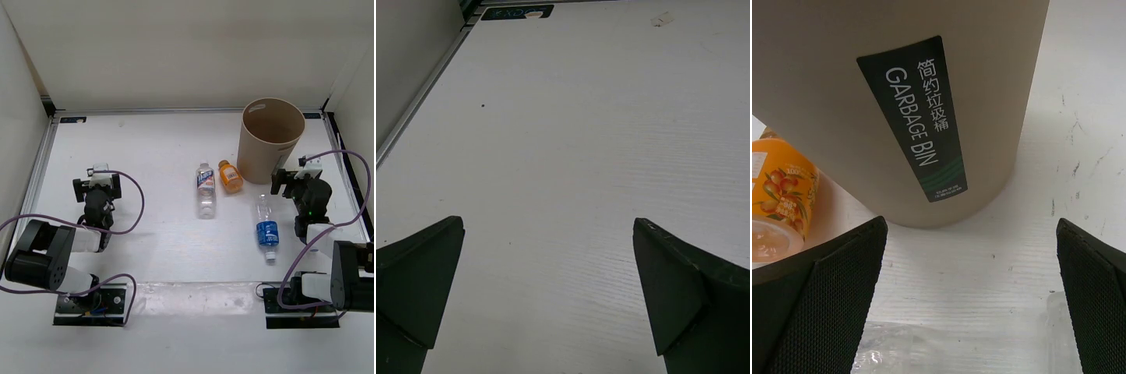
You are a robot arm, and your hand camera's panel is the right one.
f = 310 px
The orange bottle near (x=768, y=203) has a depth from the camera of 20.1 centimetres.
